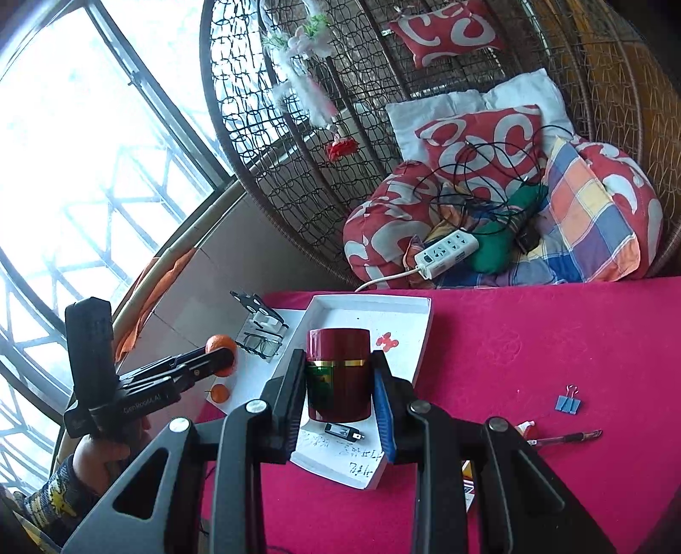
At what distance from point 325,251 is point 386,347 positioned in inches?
10.04

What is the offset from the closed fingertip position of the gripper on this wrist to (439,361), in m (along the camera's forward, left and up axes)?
(0.211, -0.144, -0.069)

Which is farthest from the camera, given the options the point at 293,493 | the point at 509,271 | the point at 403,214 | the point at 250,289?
the point at 250,289

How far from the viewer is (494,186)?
1.750 feet

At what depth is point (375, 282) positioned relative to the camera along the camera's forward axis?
1.608 feet

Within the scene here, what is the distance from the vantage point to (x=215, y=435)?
2.61 inches

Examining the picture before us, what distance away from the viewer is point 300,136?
1.863 feet

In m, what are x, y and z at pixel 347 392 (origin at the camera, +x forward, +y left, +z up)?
(0.101, -0.004, -0.043)

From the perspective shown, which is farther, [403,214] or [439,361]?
[403,214]

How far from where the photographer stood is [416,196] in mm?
541

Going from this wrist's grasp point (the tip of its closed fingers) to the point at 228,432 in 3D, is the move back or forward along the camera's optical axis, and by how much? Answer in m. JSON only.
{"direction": "back", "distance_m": 0.067}

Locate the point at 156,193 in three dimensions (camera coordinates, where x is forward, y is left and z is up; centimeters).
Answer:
(57.9, 51.4, 26.4)

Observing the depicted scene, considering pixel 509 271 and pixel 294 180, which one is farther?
pixel 294 180

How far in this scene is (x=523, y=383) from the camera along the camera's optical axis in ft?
0.826

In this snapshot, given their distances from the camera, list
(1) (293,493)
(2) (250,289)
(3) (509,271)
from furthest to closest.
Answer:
(2) (250,289) → (3) (509,271) → (1) (293,493)

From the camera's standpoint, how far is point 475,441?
62 mm

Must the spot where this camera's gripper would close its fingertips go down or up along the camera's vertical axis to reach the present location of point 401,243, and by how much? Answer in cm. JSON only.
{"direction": "up", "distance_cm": 11.8}

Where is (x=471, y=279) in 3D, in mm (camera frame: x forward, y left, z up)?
(429, -241, 13)

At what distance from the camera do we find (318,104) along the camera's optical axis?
42.8 cm

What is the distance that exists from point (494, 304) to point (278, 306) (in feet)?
1.549

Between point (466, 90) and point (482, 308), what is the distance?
2.276 feet

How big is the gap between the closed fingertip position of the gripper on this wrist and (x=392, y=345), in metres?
0.299

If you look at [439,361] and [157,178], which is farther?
[157,178]

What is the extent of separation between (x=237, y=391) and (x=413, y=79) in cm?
100.2

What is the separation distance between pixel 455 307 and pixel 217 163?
0.753m

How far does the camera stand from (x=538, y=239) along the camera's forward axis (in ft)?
1.324

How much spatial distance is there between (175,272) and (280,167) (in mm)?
334
